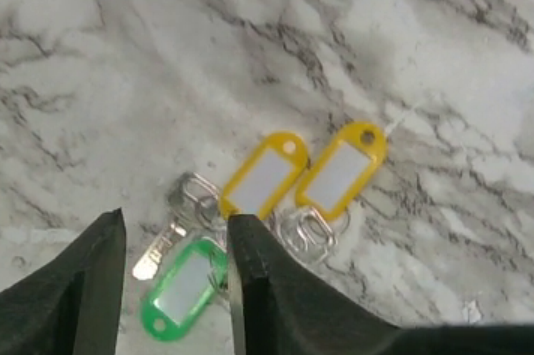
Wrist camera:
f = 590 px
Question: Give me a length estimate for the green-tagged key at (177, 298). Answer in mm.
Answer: The longest visible dimension of the green-tagged key at (177, 298) is 48 mm.

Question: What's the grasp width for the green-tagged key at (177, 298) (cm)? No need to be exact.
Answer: The real-world width of the green-tagged key at (177, 298) is close to 2 cm.

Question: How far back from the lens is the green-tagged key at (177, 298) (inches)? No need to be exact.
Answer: The camera sees the green-tagged key at (177, 298) at a depth of 10 in.

